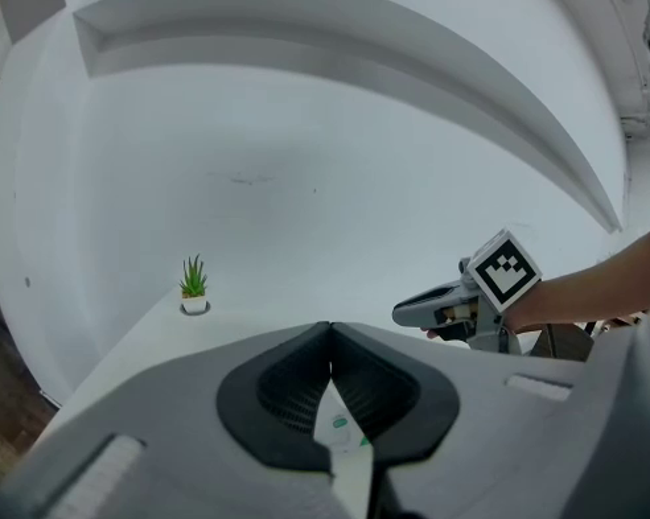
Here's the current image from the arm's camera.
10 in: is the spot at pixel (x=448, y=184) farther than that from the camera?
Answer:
Yes.
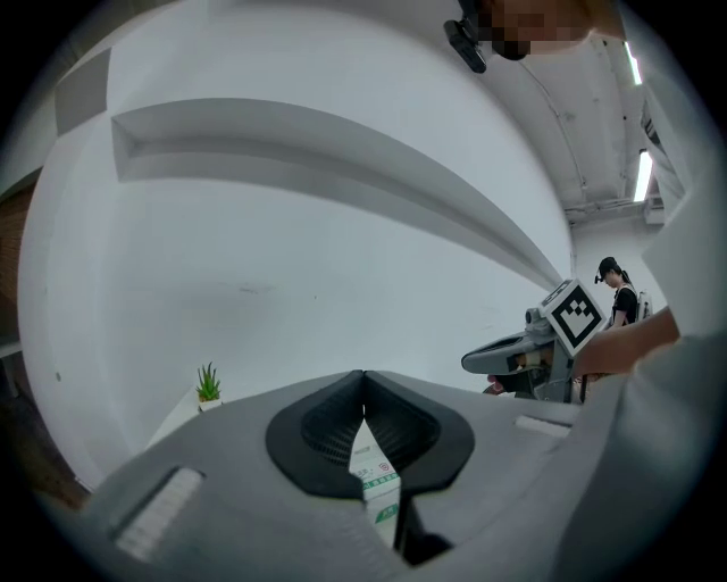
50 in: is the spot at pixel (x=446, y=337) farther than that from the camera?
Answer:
No.
